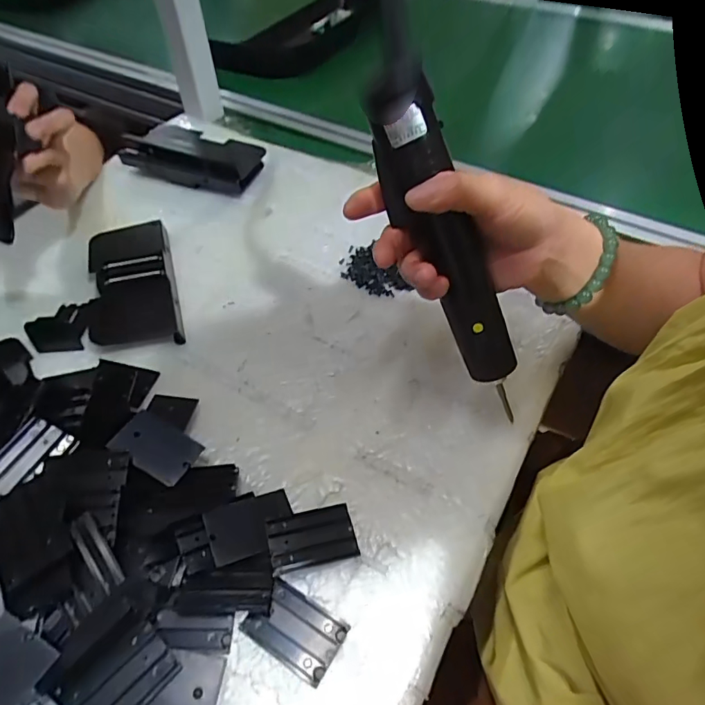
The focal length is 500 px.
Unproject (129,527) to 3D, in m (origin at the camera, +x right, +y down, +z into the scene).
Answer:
(-0.137, 0.108, 0.307)

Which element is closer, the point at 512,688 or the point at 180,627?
the point at 180,627

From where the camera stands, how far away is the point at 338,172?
0.590 meters

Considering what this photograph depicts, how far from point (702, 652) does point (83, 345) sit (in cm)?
44.6

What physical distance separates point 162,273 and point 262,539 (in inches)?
10.38

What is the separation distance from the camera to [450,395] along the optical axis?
0.394m

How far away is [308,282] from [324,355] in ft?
0.306

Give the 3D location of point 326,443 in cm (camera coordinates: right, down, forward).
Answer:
(-1.9, 6.8, 37.1)

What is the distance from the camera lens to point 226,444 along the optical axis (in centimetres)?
36.9

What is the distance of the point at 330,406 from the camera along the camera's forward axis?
1.281 feet

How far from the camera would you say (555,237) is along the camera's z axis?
310 millimetres

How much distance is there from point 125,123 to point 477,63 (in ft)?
2.013

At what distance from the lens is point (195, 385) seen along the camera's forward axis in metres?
0.400

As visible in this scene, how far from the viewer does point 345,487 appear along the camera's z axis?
349mm

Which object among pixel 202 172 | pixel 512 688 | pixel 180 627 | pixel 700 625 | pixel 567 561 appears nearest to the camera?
pixel 700 625

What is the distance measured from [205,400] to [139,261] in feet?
0.536

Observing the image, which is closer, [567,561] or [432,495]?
[567,561]

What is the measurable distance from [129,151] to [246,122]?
0.595ft

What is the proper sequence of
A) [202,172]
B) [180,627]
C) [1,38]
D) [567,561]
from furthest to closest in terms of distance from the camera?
[1,38]
[202,172]
[180,627]
[567,561]

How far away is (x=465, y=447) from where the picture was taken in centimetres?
36.6

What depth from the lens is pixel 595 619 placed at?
0.225m

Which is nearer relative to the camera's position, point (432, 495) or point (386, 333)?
point (432, 495)

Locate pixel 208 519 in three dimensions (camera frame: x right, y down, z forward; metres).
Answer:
(-0.091, 0.105, 0.315)
